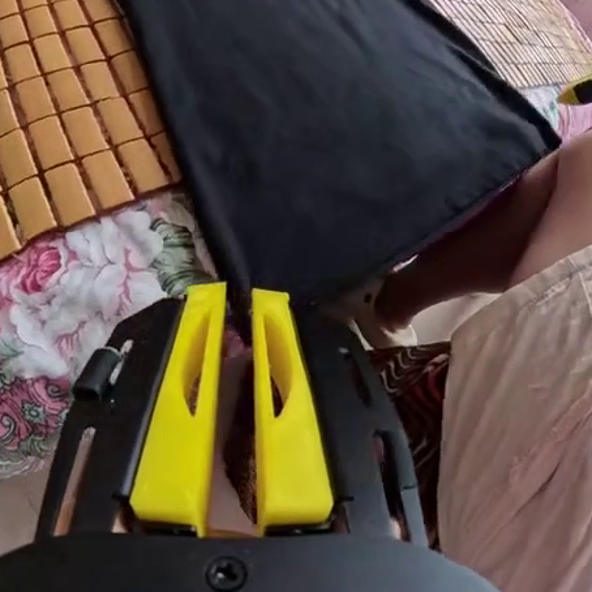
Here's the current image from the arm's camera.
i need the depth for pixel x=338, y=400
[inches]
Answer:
3.3
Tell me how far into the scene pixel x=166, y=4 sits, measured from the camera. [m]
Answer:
0.204
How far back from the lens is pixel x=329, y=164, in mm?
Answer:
236
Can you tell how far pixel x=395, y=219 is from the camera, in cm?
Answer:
25.8
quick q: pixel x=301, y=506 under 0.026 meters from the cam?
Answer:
No
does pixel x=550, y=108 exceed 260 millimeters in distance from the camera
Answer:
Yes
